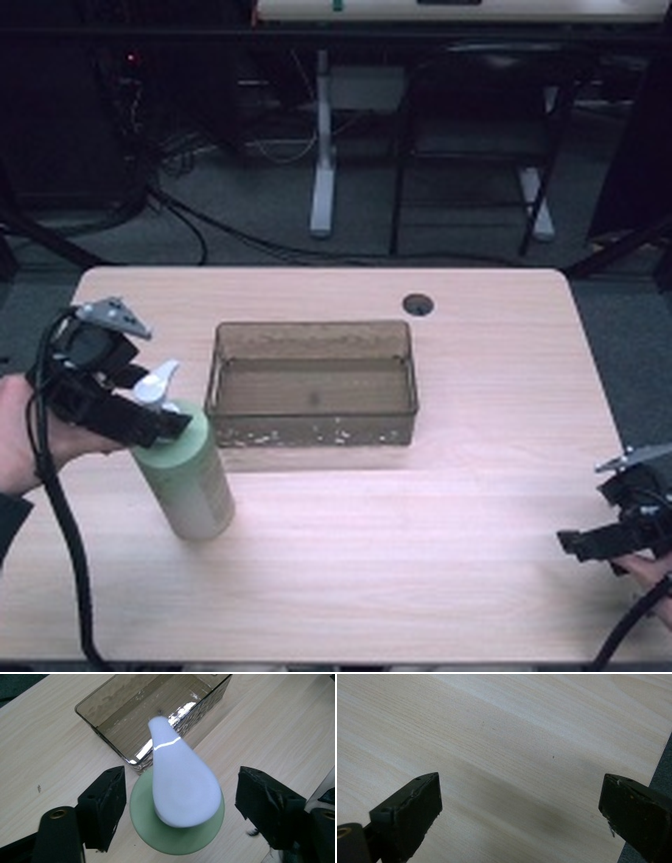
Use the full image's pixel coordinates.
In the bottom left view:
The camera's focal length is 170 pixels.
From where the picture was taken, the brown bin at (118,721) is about 0.37 meters away.
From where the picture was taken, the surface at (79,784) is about 0.33 meters away.
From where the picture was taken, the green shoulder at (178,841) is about 0.13 meters away.
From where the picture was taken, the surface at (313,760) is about 0.34 meters away.
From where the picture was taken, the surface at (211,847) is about 0.30 meters away.
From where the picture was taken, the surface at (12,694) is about 1.13 meters away.
